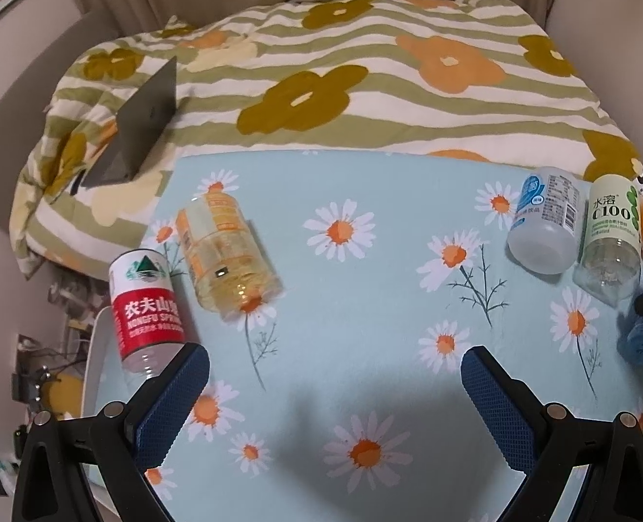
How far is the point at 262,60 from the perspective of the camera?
729mm

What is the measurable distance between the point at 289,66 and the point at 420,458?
0.866 metres

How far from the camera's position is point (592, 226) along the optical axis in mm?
181

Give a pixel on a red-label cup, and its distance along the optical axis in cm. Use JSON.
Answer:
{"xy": [147, 299], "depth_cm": 20.5}

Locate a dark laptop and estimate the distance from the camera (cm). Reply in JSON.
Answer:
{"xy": [144, 124], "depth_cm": 59.0}

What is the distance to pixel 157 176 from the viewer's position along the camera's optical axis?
61.2 centimetres

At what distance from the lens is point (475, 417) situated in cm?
18.1

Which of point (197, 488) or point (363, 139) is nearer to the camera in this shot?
point (197, 488)

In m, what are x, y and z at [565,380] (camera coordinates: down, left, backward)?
(0.100, -0.202, -0.172)

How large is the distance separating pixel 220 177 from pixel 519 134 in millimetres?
470

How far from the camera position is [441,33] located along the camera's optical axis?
2.149 feet

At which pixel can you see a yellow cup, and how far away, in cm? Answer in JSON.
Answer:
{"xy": [227, 255], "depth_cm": 20.2}

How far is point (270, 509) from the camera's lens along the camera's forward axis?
17.5cm

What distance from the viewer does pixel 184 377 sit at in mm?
90

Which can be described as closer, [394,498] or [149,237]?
[394,498]

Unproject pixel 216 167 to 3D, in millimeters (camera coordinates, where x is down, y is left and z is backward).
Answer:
(-106, 120, -315)

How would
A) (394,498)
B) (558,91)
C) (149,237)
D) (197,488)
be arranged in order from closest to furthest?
(394,498)
(197,488)
(149,237)
(558,91)

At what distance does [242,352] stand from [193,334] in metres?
0.051

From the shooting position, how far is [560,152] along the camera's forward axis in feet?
1.140

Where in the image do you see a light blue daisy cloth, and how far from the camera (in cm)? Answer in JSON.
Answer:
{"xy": [363, 304], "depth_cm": 23.1}

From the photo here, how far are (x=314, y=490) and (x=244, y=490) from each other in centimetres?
5.9
